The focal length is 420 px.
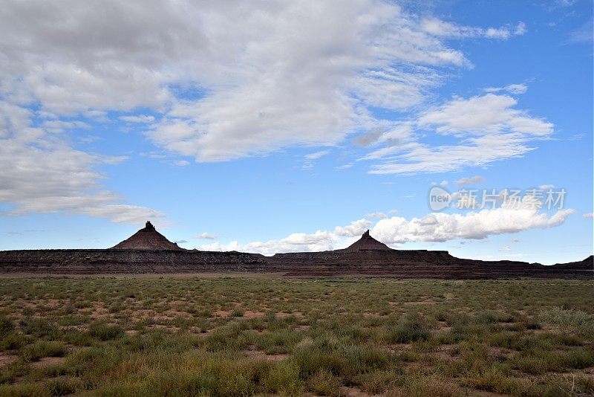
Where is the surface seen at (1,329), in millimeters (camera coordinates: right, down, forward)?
(-9792, 4348, 13898)

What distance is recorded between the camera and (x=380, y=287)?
42125mm

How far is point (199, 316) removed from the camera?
18938 millimetres

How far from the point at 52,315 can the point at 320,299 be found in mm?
15014

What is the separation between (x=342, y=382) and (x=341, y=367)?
1.76 feet

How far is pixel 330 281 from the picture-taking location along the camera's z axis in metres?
59.8

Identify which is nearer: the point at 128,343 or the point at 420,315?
the point at 128,343

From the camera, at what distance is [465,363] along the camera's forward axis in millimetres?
9086

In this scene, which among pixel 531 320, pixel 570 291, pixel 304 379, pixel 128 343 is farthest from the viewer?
pixel 570 291

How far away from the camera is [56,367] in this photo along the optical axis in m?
8.91

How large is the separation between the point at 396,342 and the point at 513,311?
951 cm

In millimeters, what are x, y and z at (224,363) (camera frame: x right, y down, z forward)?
(-1408, 3213, 8148)

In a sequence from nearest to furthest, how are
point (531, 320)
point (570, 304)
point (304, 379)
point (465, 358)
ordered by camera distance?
1. point (304, 379)
2. point (465, 358)
3. point (531, 320)
4. point (570, 304)

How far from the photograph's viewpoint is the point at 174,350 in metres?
10.5

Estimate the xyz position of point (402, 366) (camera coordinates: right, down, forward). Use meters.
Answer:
(2.28, 3.62, 9.02)

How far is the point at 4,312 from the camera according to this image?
19.0 meters

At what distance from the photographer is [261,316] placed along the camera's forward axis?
18.2m

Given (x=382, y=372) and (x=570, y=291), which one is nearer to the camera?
(x=382, y=372)

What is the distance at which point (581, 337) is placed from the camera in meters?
12.4

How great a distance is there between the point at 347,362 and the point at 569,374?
14.7 ft

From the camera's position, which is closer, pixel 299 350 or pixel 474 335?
pixel 299 350

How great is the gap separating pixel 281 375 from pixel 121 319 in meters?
12.4

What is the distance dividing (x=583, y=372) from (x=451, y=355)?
2.73 m
